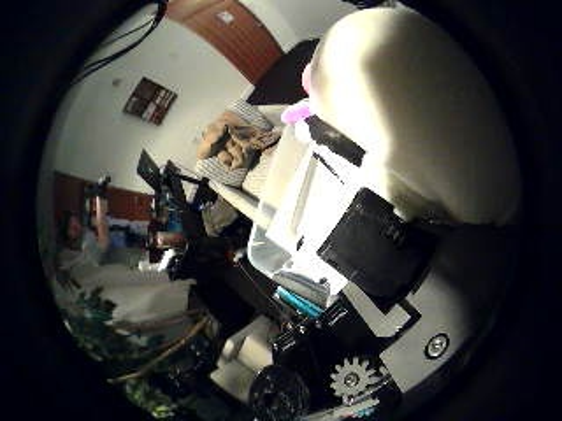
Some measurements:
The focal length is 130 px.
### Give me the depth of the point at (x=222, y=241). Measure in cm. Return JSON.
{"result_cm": 79.9}

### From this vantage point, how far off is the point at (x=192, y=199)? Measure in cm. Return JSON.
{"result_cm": 233.1}

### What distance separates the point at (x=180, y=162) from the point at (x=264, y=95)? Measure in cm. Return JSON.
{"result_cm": 186.2}

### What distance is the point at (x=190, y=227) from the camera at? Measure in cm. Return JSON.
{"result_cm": 70.8}

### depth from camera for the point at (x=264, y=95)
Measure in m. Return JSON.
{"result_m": 1.863}

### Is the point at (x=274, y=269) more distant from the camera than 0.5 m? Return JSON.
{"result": false}

